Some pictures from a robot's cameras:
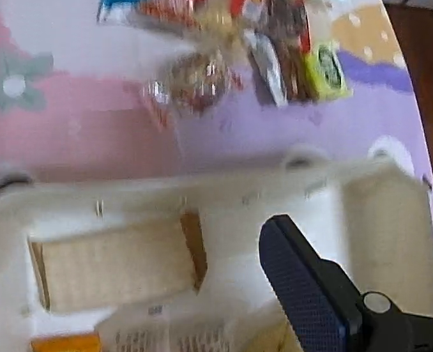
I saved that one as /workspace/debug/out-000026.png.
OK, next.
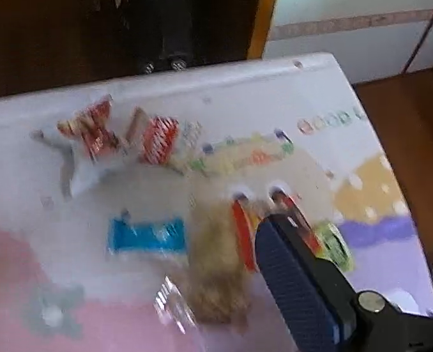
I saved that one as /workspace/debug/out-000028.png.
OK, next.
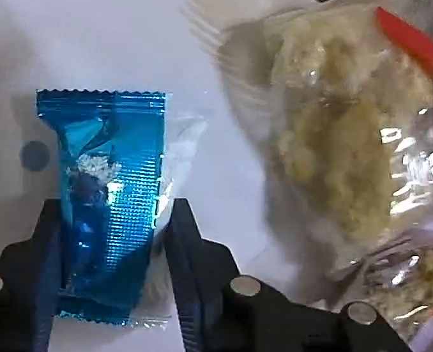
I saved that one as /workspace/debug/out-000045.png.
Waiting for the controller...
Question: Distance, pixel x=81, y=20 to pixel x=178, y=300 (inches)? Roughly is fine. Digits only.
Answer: 4

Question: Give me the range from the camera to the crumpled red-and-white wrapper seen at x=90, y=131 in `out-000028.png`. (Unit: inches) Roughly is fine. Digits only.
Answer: 15

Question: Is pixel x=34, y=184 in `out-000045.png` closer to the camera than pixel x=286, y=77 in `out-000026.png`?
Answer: Yes.

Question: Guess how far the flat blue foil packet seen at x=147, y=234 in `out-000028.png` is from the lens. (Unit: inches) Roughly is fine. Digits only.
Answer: 15

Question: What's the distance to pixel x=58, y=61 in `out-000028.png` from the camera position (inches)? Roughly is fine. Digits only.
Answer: 52

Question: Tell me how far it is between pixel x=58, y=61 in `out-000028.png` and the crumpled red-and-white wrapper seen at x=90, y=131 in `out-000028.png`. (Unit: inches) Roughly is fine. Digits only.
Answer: 43

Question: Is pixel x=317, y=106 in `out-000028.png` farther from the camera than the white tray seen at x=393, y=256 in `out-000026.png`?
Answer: Yes.

